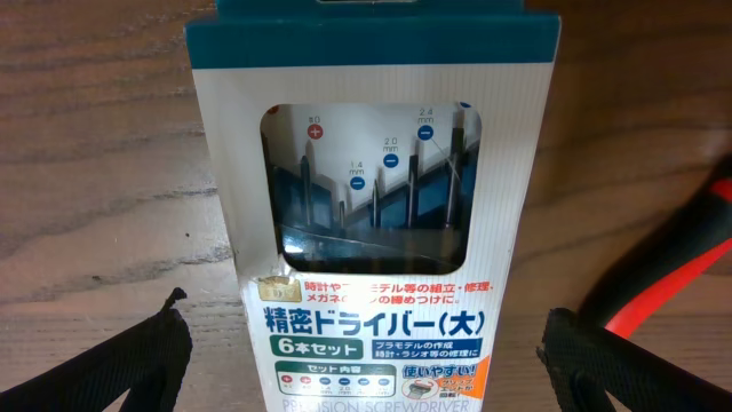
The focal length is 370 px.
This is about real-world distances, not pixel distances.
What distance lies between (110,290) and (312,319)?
3.20 inches

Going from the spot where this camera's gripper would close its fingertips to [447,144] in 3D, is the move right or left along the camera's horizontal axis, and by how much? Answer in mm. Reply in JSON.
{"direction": "right", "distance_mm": 23}

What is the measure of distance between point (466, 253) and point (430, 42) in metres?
0.05

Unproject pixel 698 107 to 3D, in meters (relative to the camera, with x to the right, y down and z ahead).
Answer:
(0.091, -0.026, 0.100)

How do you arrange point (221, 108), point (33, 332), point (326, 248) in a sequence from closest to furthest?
point (221, 108) → point (326, 248) → point (33, 332)

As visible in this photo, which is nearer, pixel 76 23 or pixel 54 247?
pixel 76 23

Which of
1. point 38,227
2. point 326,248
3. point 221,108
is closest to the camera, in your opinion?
point 221,108

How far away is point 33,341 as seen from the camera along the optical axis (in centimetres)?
14.6

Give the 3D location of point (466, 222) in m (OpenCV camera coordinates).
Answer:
(0.026, 0.005, 0.094)

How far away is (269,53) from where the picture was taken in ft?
0.24

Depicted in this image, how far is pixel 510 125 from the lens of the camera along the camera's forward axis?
0.08 m

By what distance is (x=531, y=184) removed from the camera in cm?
11.1

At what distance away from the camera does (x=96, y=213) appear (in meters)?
0.12

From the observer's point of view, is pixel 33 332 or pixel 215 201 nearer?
pixel 215 201

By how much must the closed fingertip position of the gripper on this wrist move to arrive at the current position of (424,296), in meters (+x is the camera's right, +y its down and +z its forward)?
(0.017, -0.010, 0.006)

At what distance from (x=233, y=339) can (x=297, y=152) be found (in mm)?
85

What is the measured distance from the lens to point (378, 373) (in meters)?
0.12

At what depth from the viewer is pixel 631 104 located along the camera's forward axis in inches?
3.93

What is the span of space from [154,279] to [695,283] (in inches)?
7.41

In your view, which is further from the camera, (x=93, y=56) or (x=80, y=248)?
(x=80, y=248)

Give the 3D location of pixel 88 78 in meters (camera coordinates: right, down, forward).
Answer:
(-0.074, -0.034, 0.100)

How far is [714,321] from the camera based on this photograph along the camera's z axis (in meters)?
0.13

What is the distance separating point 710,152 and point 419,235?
0.09 meters

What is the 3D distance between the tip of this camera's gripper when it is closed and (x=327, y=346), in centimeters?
2.1

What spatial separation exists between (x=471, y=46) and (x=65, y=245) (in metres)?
0.14

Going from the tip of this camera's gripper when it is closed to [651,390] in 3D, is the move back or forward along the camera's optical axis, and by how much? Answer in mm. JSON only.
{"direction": "back", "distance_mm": 34}

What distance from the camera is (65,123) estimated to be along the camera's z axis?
0.11 metres
